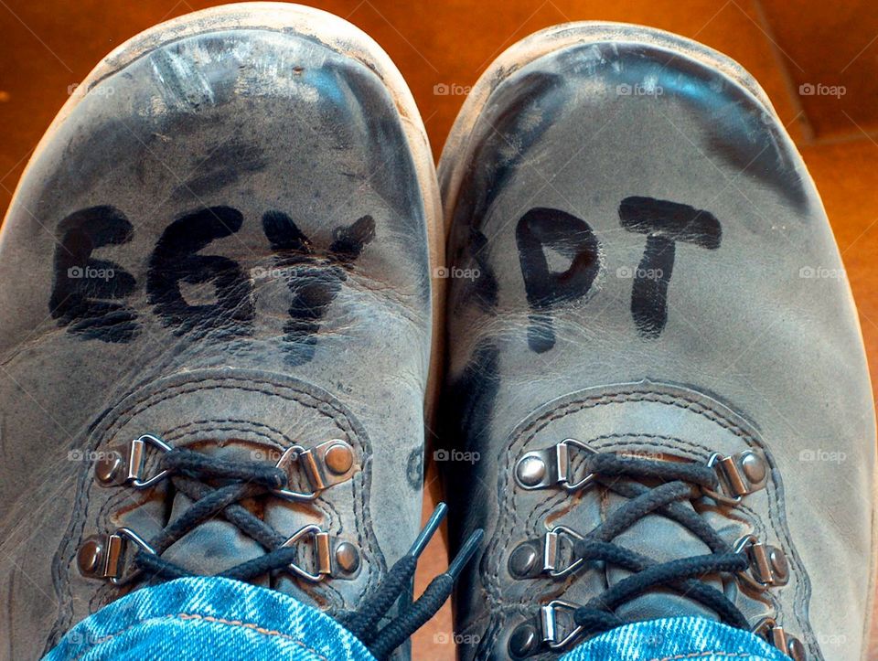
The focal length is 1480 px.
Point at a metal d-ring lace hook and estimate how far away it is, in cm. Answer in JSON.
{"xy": [317, 467], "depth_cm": 34.6}
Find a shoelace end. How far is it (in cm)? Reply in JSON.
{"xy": [428, 530], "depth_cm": 34.8}
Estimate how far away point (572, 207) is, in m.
0.382
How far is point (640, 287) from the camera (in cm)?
38.3
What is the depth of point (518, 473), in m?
0.366
